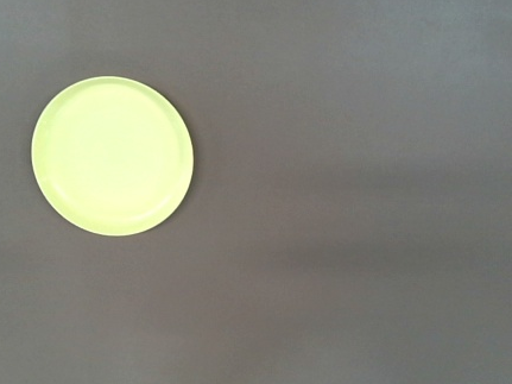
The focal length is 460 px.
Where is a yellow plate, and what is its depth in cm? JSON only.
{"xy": [112, 150], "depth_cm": 54.0}
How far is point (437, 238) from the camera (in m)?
0.596
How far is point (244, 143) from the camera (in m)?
0.545
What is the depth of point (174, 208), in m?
0.556
